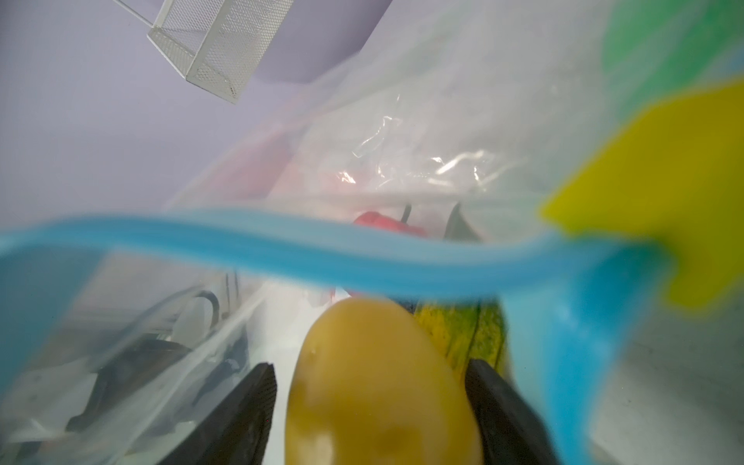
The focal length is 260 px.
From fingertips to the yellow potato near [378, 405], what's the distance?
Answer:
Around 2.0cm.
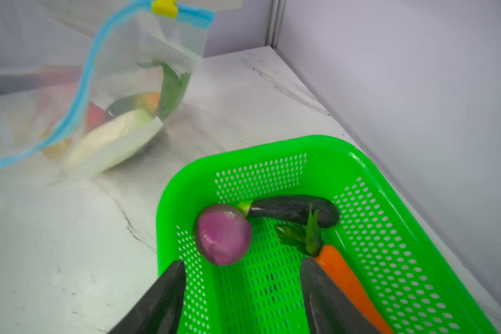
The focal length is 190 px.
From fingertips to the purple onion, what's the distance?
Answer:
Around 12.9cm.
